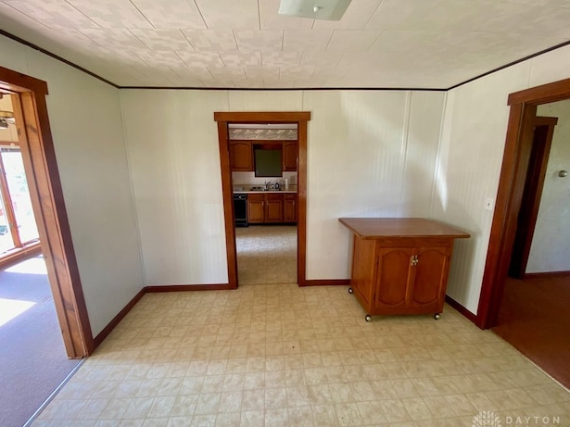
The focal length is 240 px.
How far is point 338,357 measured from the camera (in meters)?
1.88

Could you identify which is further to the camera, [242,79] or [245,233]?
[245,233]

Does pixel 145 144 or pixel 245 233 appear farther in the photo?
pixel 245 233

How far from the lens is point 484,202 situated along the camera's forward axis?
2.18m

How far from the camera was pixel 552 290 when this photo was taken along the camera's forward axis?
9.26 feet

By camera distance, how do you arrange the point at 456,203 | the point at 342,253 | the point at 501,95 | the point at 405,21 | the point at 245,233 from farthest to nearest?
the point at 245,233, the point at 342,253, the point at 456,203, the point at 501,95, the point at 405,21

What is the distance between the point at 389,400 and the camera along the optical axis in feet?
5.03

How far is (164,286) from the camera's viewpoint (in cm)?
289

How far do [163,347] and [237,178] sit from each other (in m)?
4.77

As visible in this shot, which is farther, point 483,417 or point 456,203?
point 456,203

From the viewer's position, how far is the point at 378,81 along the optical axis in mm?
2335

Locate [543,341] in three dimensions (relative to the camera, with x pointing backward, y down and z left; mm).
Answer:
(-2030, 1099, -2219)

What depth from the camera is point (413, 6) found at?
3.98 ft

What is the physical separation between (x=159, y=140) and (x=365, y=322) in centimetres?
286

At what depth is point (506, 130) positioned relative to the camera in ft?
6.46

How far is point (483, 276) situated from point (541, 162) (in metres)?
1.77

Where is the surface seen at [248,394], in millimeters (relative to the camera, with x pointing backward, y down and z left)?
(-1586, 1219, 245)

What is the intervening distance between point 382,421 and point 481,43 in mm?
2513

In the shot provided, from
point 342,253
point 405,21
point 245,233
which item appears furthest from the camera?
point 245,233

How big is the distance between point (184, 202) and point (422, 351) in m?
2.72

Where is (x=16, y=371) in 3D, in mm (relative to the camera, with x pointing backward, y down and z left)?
(-1752, 1183, 2006)

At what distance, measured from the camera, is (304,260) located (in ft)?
9.66

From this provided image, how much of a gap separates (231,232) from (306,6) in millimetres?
2204
